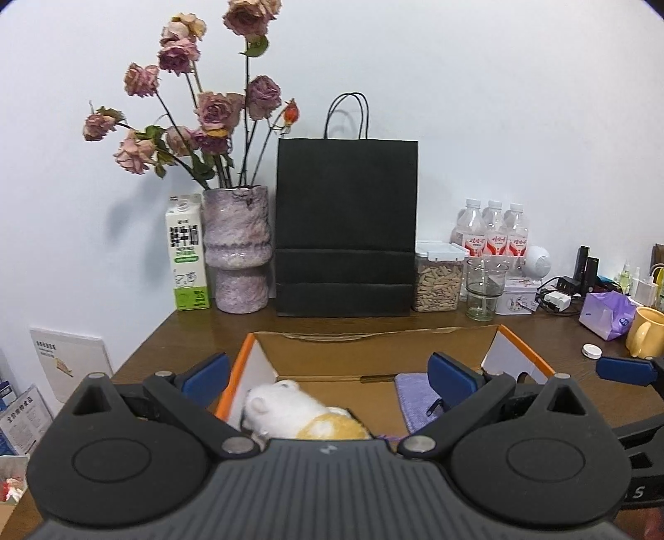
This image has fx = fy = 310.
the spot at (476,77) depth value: 55 centimetres
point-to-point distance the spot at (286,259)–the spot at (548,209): 66 centimetres
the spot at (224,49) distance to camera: 53 centimetres
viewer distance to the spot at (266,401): 25 centimetres
